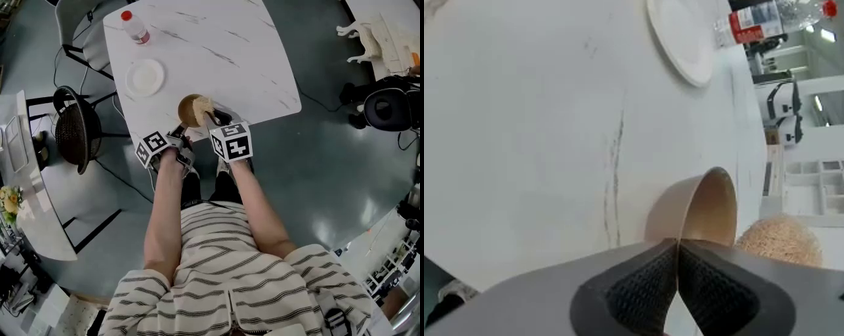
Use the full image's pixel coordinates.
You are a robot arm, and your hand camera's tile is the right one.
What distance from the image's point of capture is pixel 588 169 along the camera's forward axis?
117 mm

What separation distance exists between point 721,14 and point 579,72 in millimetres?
418

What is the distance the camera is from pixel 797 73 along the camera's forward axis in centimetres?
433.8

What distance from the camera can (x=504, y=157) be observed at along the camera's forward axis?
0.281ft

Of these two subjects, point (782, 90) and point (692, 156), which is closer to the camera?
point (692, 156)

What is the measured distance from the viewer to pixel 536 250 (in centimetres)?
9.6

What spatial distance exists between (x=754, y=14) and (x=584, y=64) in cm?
30.1

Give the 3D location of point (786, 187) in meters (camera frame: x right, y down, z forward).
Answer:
(2.089, 0.315, 2.023)

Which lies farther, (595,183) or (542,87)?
(595,183)

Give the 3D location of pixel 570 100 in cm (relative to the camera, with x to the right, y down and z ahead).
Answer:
(-3.9, -4.0, 10.7)

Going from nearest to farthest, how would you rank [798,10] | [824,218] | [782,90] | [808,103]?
[798,10] → [824,218] → [782,90] → [808,103]

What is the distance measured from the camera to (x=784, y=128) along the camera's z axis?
225.6 centimetres

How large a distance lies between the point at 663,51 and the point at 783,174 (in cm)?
234.7

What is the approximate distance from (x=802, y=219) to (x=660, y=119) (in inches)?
97.68

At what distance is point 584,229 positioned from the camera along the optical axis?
0.115 m

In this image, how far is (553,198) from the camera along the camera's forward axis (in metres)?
0.103

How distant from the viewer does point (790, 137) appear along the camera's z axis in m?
2.271
